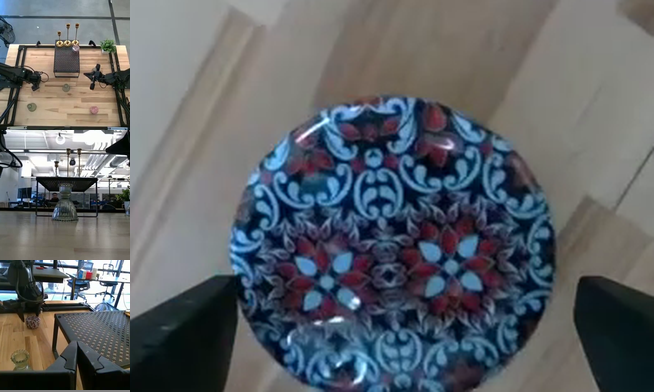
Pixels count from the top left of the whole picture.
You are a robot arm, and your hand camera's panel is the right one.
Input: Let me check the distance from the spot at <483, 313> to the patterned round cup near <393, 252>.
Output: around 22 mm
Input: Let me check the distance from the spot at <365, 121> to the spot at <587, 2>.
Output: around 77 mm
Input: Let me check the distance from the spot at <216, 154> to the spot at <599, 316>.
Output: around 99 mm
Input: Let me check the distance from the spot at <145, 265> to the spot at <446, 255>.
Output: around 86 mm
